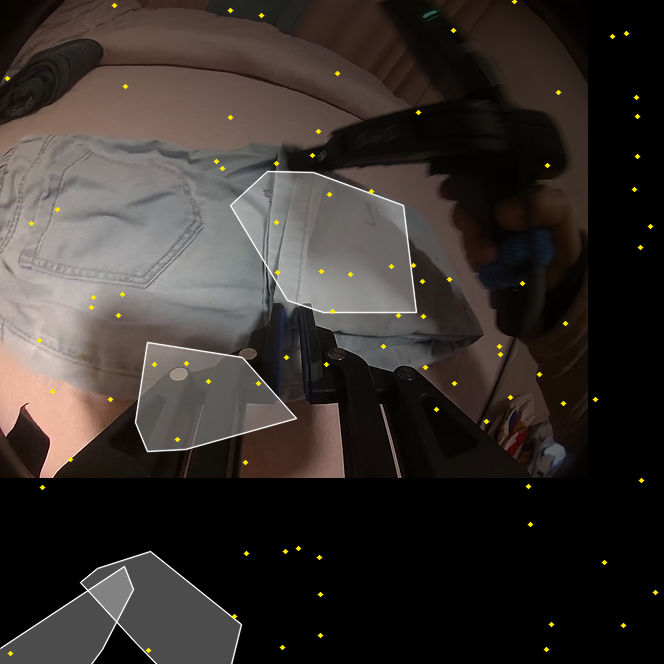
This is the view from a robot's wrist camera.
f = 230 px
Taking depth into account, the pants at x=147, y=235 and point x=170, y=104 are 21.6 cm apart.
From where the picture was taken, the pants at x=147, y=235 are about 14.5 cm away.
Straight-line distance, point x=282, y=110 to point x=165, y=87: 20.9 cm.
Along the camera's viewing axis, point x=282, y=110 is 35.0 cm out.
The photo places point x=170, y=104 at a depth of 23.3 cm.
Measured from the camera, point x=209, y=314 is 13.8 cm away.
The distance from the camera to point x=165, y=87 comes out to 25.4 cm.
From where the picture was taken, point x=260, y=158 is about 22.2 cm away.
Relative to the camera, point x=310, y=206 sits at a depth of 19.2 cm.
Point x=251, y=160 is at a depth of 22.0 cm.
